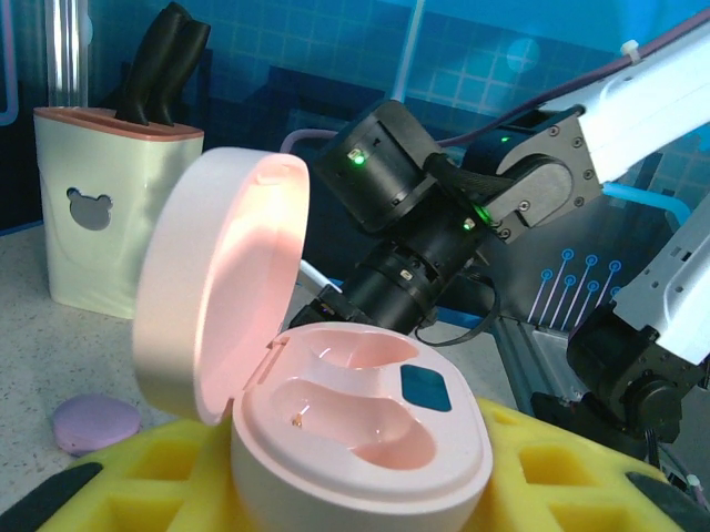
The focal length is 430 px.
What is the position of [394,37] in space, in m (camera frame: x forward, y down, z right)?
(0.594, -0.316, 0.055)

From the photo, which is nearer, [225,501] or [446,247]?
[225,501]

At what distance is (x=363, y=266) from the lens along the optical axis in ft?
0.944

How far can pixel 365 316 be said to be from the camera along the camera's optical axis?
24.9 centimetres

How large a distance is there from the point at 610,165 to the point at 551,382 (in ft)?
1.156

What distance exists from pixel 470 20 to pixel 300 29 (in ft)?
0.773

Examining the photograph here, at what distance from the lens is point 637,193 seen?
0.613 m

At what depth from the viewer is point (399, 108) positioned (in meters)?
0.256

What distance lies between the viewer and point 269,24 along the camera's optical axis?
610mm

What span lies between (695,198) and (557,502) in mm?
728

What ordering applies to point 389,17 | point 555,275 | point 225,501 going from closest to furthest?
point 225,501 < point 389,17 < point 555,275

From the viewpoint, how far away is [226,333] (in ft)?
0.240

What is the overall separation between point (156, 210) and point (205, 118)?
0.947 feet

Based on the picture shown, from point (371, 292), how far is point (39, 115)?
36.5cm

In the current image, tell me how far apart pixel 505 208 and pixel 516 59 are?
43.2 cm

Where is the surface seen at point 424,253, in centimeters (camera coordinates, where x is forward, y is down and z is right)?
(27.8, -0.8, 4.4)

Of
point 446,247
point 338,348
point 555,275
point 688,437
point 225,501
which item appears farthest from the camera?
point 555,275

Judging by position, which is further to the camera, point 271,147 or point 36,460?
point 271,147

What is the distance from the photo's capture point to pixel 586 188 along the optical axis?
26.5 centimetres

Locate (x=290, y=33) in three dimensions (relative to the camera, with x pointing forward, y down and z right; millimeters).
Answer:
(610, -330, -92)

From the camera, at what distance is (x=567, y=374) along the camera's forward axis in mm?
567

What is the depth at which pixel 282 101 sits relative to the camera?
642 millimetres

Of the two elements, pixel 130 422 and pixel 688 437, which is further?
pixel 688 437
